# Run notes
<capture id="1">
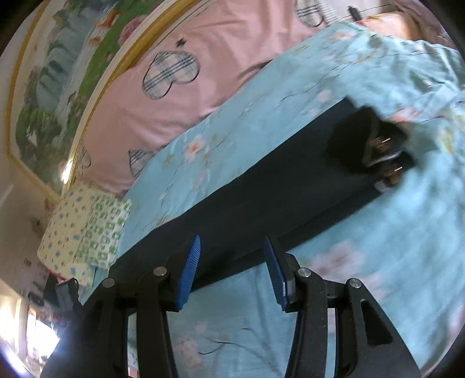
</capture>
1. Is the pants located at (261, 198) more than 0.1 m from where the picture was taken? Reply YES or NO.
YES
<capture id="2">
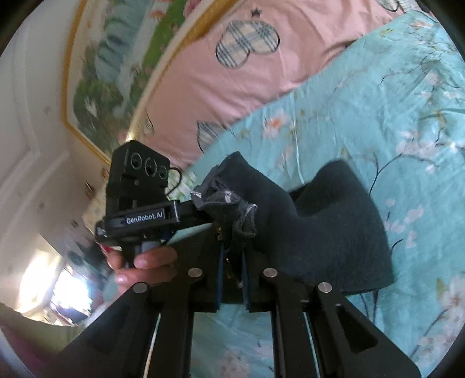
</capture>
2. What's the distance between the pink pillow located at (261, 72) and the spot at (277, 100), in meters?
My estimate is 0.105 m.
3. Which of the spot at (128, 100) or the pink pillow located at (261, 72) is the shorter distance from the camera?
The pink pillow located at (261, 72), by the look of it.
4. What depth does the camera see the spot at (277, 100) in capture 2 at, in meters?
Its depth is about 0.492 m.
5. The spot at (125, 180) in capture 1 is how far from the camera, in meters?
I'd estimate 0.747 m.
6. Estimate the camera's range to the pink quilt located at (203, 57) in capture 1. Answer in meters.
0.473 m from the camera.
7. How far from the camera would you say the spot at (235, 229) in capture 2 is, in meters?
0.102 m from the camera.
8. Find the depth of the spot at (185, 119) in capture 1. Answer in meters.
The depth is 0.592 m.
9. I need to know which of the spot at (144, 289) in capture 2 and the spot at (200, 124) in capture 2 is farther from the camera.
The farther one is the spot at (200, 124) in capture 2.
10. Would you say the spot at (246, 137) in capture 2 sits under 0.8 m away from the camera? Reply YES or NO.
YES
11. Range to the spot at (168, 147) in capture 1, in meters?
Maybe 0.636 m.
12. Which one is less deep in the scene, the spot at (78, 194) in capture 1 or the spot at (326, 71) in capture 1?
The spot at (326, 71) in capture 1 is the nearer one.
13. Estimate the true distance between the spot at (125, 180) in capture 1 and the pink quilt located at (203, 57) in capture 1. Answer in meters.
Just about 0.631 m.
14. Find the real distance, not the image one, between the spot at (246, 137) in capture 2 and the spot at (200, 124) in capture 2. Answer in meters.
Approximately 0.224 m.
